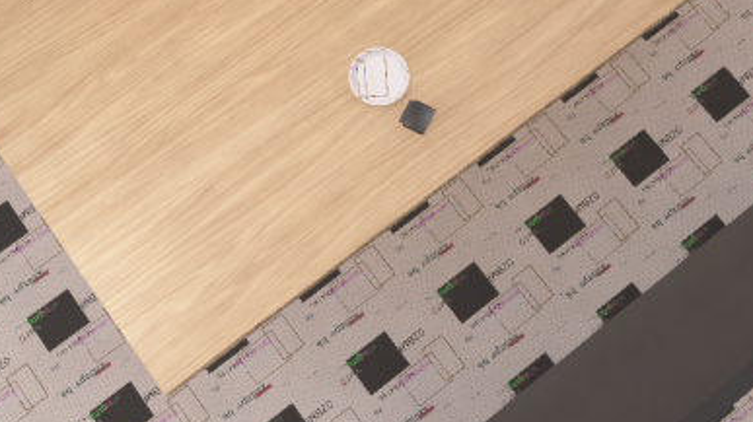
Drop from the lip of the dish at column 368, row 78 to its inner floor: 1 cm
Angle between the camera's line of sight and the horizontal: 81 degrees
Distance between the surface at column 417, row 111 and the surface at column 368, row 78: 8 cm
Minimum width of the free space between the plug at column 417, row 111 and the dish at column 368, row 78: 1 cm
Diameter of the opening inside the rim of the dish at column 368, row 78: 7 cm
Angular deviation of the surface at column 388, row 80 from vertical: 90 degrees
